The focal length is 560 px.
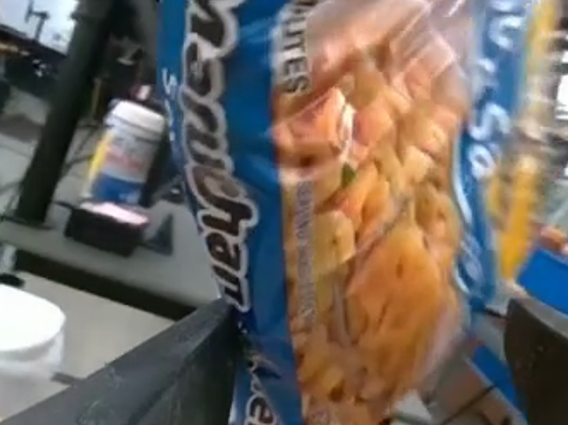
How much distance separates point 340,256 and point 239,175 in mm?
21

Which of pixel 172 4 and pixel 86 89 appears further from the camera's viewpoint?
pixel 86 89

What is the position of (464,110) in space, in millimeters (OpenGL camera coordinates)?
(32, 18, -97)

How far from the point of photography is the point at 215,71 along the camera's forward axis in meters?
0.082

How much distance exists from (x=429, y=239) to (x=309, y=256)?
2.3 cm

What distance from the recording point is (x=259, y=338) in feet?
0.319

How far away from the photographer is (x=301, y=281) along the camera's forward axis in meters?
0.091

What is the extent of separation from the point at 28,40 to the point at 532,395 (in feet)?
18.709

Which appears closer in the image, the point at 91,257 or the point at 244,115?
the point at 244,115

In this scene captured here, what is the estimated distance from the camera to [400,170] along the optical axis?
92mm

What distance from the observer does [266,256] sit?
0.090 metres

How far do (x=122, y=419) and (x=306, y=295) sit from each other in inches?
1.50

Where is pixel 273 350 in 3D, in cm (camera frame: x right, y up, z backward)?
(-0.2, -2.4, -9.7)

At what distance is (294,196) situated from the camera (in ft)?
0.282

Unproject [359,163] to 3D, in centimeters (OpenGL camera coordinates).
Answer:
(1.2, 0.8, -8.8)

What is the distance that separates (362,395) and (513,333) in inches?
1.22

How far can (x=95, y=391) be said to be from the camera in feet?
0.229

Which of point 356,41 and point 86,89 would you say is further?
point 86,89

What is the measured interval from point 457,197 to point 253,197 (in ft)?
0.127

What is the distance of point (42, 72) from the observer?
204.90 inches

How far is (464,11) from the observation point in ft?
0.306
